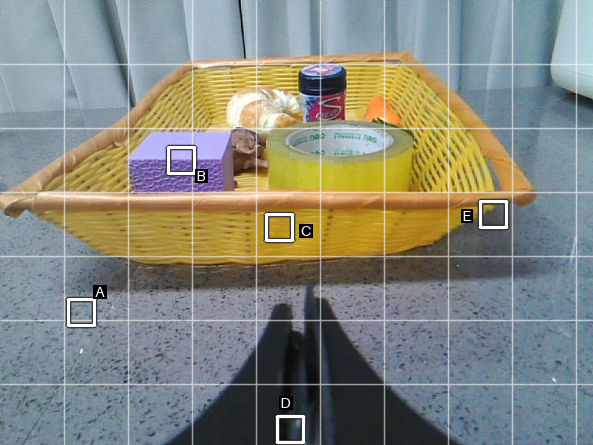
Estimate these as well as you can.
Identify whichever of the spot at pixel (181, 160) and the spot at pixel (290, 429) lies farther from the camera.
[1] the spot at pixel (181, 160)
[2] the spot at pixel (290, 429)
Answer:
1
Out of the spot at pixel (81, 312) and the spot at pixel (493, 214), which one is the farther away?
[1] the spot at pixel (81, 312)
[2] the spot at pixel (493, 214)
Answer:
2
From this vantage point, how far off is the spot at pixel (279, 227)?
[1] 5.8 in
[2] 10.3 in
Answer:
2
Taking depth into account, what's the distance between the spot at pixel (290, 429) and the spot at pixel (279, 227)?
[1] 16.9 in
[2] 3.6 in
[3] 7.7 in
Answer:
3
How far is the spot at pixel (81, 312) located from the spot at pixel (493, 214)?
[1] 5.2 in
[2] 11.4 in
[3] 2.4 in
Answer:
2
